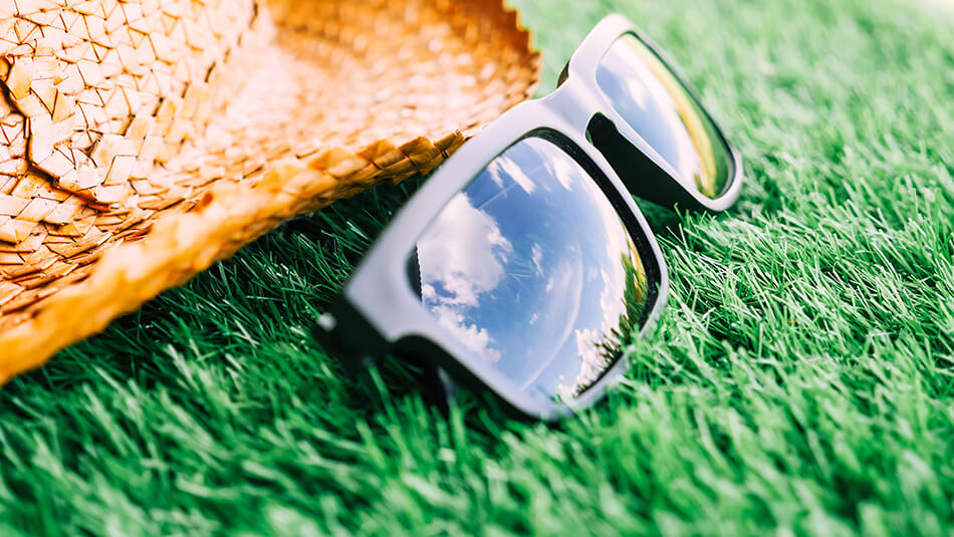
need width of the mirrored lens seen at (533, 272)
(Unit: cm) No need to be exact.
Approximately 5cm
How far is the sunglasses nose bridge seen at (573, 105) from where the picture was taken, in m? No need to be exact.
Approximately 0.21m
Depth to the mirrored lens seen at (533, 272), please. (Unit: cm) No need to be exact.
Approximately 19cm
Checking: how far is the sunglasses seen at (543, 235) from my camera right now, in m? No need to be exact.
Approximately 0.19m
